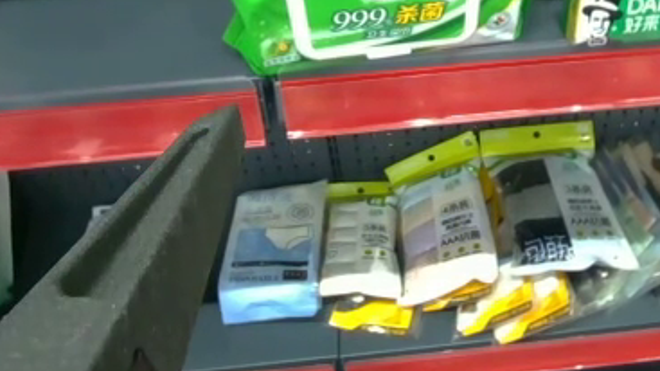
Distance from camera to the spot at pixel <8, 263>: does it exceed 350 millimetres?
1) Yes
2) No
1) Yes
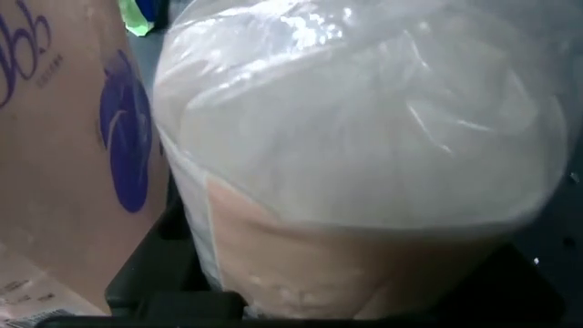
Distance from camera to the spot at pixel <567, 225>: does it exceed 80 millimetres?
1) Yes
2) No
1) Yes
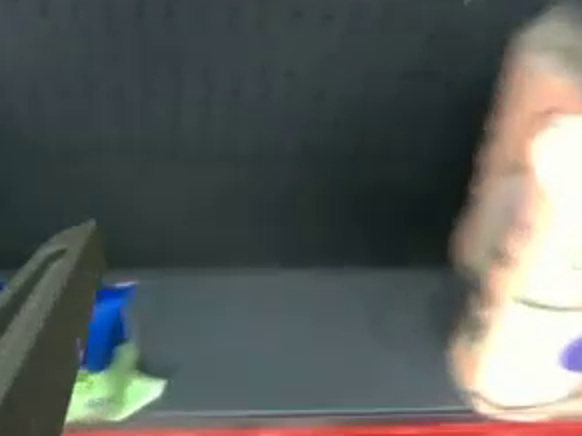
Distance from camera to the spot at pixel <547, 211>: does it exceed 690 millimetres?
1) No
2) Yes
1) No
